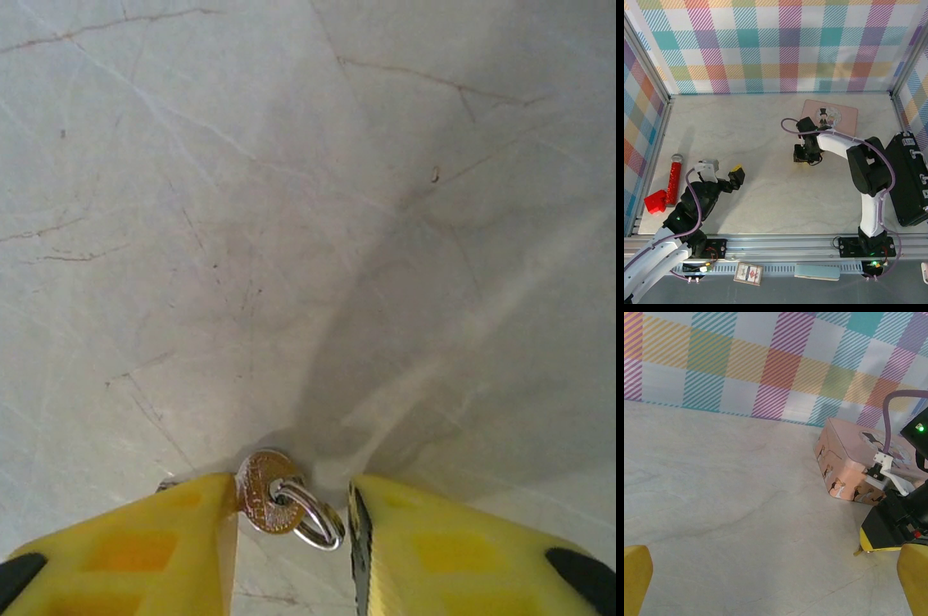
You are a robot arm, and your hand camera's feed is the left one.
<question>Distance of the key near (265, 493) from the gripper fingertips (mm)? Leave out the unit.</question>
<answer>5</answer>
